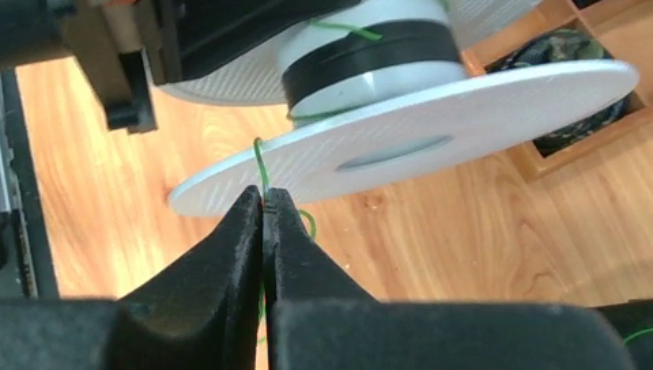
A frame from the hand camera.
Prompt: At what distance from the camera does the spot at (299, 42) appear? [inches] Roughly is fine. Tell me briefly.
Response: It's 9 inches away.

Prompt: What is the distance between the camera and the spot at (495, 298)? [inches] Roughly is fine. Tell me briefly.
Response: Roughly 18 inches.

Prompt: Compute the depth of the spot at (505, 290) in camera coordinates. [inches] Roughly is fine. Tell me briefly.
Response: Somewhere near 18 inches.

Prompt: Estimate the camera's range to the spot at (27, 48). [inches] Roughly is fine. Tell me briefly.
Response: Roughly 6 inches.

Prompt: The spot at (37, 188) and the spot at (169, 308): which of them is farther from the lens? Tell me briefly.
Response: The farther one is the spot at (37, 188).

